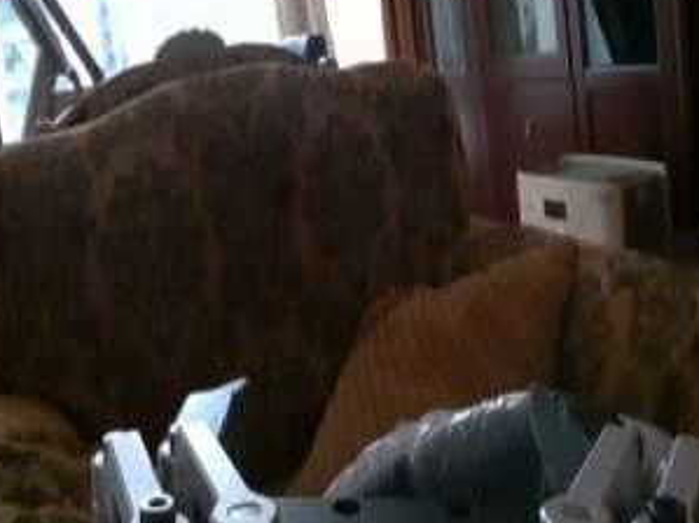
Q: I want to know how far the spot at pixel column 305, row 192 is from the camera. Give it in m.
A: Roughly 1.393 meters.
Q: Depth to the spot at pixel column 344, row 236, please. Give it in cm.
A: Maybe 141.6 centimeters.
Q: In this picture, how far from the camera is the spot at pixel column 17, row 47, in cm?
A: Around 304.9 centimeters.
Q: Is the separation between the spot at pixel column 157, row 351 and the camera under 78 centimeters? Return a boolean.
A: False
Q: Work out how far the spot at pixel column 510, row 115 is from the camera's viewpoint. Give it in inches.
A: Roughly 111.4 inches.
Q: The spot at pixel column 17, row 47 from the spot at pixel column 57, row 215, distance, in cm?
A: The distance is about 211.5 centimeters.
